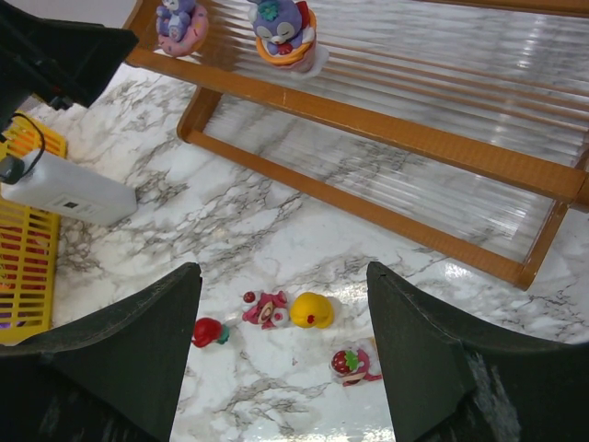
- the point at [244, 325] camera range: 460 millimetres.
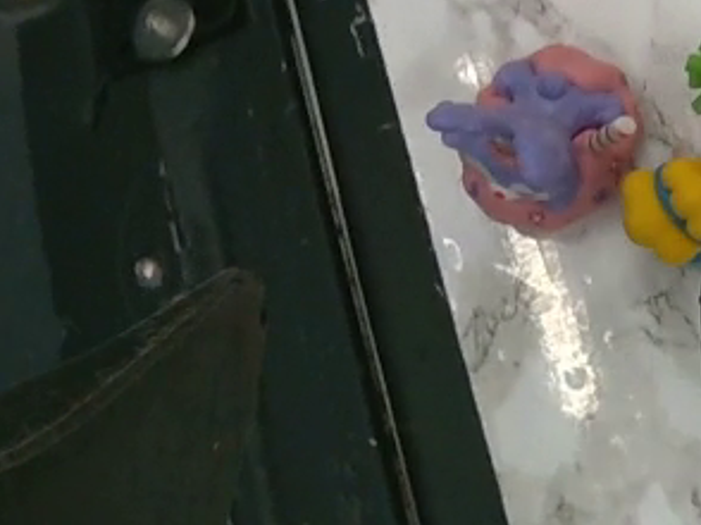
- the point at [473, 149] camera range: 273 millimetres.
